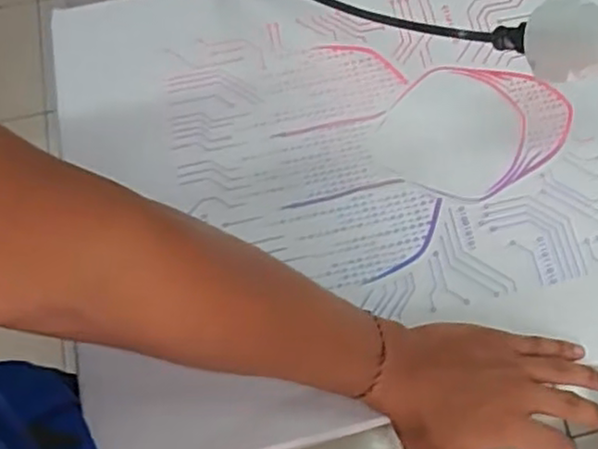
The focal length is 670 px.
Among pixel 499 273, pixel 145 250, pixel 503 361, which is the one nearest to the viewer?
pixel 145 250

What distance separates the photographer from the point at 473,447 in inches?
17.56

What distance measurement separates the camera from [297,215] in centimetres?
54.3

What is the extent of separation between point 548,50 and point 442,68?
9.03 inches

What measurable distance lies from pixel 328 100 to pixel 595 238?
25.0 centimetres

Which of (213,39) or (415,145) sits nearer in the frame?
(415,145)

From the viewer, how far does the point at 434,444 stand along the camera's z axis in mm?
449

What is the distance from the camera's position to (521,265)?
0.513 meters

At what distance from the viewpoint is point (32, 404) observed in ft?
1.547

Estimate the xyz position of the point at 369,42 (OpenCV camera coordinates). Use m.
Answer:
(0.063, -0.163, 0.587)

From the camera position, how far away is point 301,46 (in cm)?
59.5

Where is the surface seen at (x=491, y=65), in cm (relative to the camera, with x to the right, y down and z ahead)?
(16.9, -14.0, 56.9)

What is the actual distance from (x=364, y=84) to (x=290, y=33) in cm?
8.4

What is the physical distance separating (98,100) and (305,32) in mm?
186

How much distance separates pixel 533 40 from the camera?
1.171 feet

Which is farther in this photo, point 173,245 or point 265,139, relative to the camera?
point 265,139

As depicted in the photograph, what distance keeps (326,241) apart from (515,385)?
0.582 feet

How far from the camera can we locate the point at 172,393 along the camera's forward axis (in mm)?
517

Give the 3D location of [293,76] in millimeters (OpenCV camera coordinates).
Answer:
(-4, -130, 587)

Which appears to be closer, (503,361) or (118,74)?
(503,361)

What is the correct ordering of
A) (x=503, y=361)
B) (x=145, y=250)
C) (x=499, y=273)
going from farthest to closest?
(x=499, y=273) > (x=503, y=361) > (x=145, y=250)

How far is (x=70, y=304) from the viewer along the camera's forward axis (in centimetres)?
29.2

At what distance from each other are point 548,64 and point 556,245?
0.205m
